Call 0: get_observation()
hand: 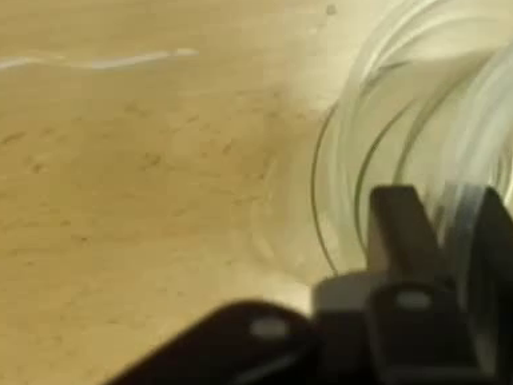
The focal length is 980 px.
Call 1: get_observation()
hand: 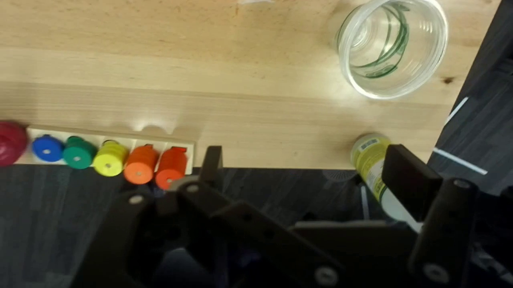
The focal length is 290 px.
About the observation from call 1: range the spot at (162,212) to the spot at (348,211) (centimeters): 152.8
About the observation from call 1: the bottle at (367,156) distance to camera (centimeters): 43.0
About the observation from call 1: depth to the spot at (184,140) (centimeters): 43.2
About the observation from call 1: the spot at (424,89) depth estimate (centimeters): 43.0
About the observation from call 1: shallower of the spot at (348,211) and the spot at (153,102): spot at (153,102)
